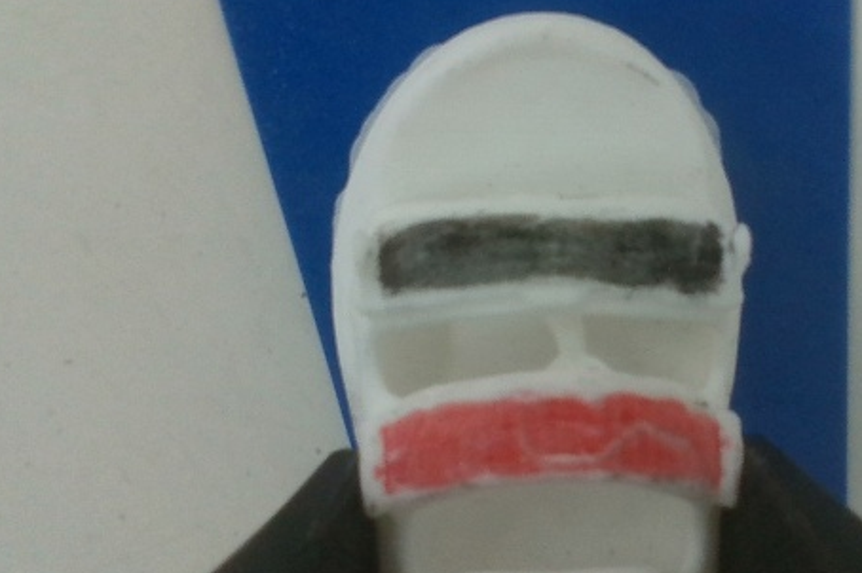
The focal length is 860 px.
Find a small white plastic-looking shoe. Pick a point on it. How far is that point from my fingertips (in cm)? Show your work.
Where the fingertips would meet: at (558, 501), depth ≈ 11.9 cm
Small white plastic-looking shoe: at (542, 249), depth ≈ 9.2 cm
Ahead = object depth - fingertip depth = 9.2 - 11.9 = -2.7 cm
Right of the fingertips ≈ -0.3 cm
Down from the fingertips ≈ -3.3 cm
Total distance = √(ahead² + right² + down²) = √((-2.7)² + (-0.3)² + (-3.3)²) = 4.3 cm
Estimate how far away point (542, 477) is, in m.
0.090
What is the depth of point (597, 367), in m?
0.093
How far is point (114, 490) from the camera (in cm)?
16.8
